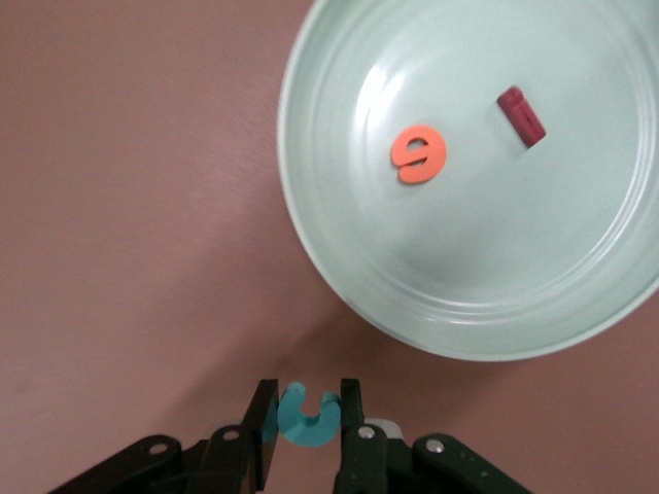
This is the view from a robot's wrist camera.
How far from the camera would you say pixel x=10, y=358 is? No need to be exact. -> Approximately 20 cm.
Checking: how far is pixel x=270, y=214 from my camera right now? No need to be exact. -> Approximately 20 cm.
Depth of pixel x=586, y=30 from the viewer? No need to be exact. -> Approximately 18 cm.
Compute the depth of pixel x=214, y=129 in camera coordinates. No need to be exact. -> Approximately 19 cm.
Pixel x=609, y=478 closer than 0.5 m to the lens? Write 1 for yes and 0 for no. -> 1
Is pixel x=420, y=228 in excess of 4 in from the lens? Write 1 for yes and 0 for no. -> 1
